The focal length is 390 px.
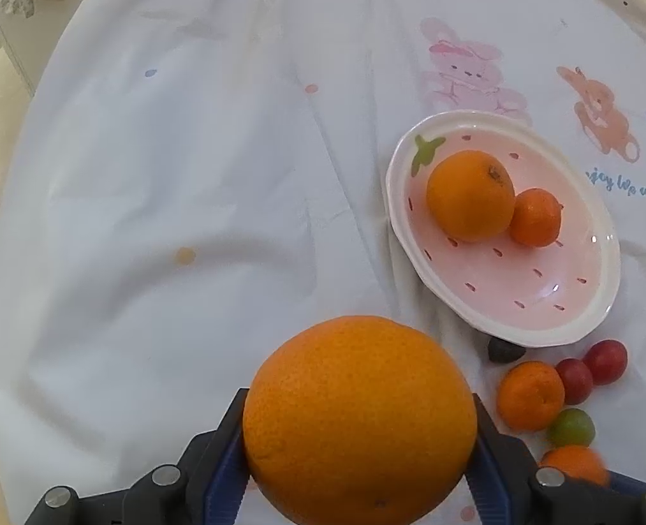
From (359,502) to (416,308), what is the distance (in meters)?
0.165

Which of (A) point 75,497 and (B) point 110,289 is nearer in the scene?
(A) point 75,497

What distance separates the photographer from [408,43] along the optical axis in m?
0.338

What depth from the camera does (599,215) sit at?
26.8 centimetres

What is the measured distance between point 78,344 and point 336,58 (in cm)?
29.2

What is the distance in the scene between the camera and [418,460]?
0.075 metres

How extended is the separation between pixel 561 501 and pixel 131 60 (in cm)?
37.1

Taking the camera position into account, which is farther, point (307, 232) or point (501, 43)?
point (501, 43)

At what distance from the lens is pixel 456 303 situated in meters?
0.218

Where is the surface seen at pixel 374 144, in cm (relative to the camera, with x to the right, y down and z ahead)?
(3.6, -8.7, 27.8)

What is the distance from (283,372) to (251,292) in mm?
130

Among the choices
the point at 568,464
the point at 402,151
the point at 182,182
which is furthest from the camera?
the point at 402,151

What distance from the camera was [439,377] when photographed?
0.086 meters

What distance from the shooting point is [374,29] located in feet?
1.097

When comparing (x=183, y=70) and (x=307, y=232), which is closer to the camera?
(x=307, y=232)

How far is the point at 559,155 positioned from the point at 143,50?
36.8 cm

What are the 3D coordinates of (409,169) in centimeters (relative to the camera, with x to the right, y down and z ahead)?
(5.9, -6.6, 26.6)

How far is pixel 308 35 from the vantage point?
12.47 inches

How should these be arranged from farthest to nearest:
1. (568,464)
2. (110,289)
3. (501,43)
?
(501,43), (110,289), (568,464)

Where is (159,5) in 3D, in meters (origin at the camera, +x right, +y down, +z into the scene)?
(-0.156, -0.241, 0.286)

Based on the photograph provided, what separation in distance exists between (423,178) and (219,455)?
241mm

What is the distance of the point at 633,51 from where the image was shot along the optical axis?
17.07 inches

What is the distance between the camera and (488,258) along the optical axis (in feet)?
0.860
